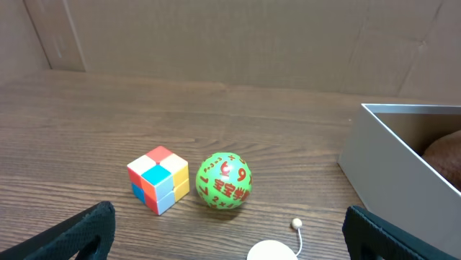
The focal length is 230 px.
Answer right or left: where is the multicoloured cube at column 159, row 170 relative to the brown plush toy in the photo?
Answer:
Left
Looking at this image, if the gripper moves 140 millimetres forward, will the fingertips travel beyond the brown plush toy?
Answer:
No
